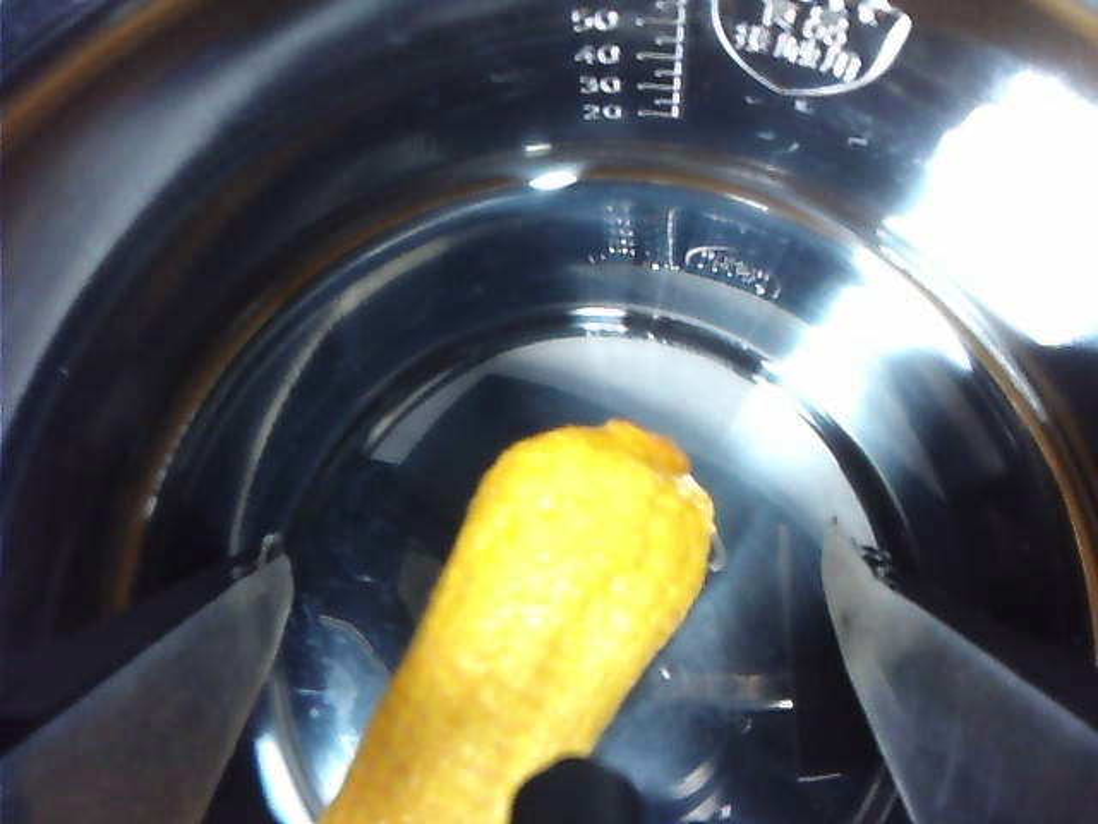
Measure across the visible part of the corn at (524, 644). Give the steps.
Real size ≈ 3.2 cm
Opposite edges: (431, 601), (627, 693)
Size in the image = √((627 − 431)² + (693 − 601)²) = 217 px
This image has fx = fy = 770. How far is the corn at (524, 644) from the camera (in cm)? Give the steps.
Distance = focal length × real size ÷ size in the image = 770 × 3.2 ÷ 217 = 11.4 cm
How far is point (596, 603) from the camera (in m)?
0.110
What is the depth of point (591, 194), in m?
0.140
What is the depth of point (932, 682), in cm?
10.3
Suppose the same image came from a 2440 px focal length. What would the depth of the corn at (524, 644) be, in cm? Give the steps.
Distance = focal length × real size ÷ size in the image = 2440 × 3.2 ÷ 217 = 36.0 cm
